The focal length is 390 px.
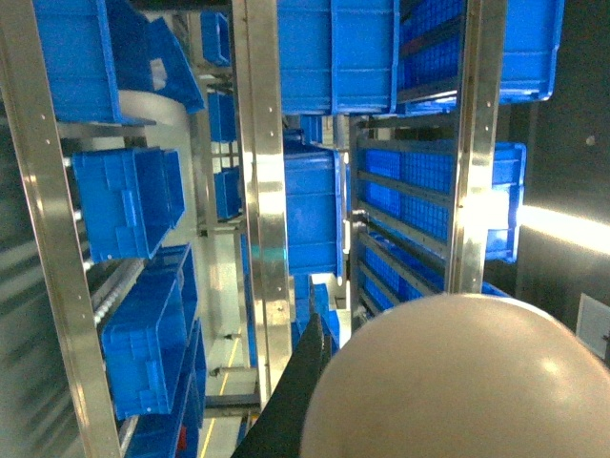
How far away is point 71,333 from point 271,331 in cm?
52.9

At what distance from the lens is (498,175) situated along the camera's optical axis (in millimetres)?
1084

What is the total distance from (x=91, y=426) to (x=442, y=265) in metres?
1.170

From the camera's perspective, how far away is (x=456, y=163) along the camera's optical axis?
0.985 meters

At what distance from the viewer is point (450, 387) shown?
69mm

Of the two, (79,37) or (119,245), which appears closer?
(79,37)

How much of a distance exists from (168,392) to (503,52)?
1.440 metres

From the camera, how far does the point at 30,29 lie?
84.6cm

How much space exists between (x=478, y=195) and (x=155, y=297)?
112.6 centimetres

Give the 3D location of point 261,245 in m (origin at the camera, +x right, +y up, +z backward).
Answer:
(-0.139, -0.020, -0.990)

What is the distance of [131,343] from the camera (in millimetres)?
1121

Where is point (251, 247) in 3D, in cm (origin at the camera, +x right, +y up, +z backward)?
(-15.8, -2.4, -94.2)

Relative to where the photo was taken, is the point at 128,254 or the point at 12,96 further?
the point at 128,254

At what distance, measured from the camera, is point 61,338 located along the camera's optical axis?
1.002 meters

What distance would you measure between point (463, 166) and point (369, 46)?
386 mm

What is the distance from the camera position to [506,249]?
1.130 m

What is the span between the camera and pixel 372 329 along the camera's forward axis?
0.084 m

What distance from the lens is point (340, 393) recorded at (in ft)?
0.247

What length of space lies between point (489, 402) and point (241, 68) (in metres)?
0.941

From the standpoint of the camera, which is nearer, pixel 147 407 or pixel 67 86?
pixel 67 86

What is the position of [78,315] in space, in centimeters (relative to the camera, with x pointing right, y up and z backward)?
(-62.6, -20.5, -100.3)
